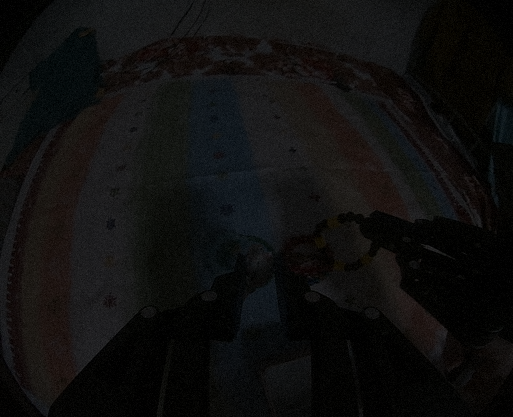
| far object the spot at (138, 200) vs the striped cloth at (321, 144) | striped cloth at (321, 144) |
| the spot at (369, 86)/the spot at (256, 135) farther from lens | spot at (369, 86) |
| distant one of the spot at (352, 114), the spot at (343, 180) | spot at (352, 114) |
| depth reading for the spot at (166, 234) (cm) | 25.2 |
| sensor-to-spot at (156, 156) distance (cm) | 31.7 |
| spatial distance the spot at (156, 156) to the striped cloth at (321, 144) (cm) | 33.3 |
